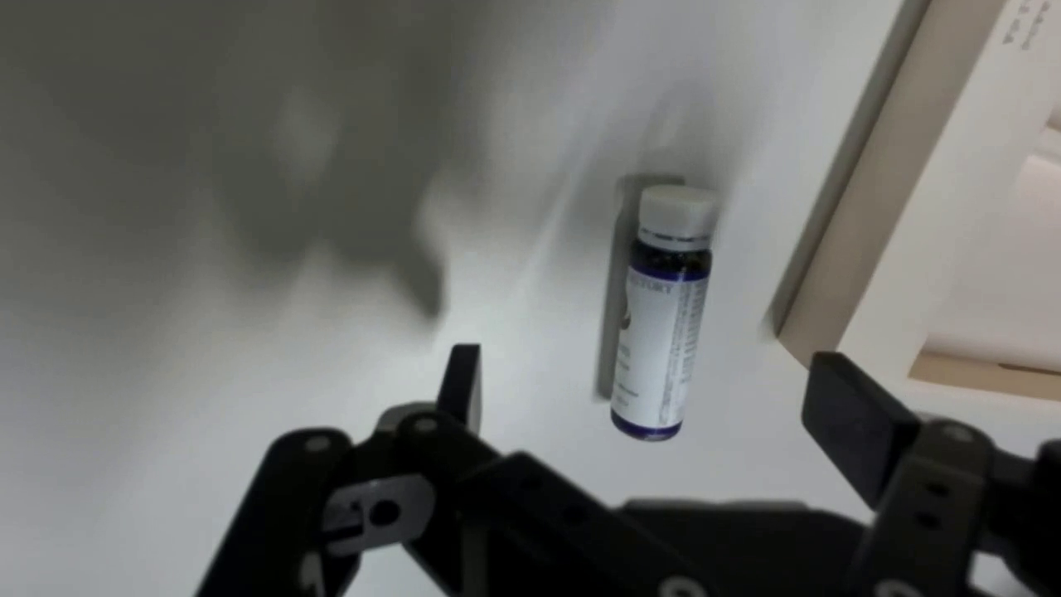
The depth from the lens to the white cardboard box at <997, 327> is 260 millimetres.
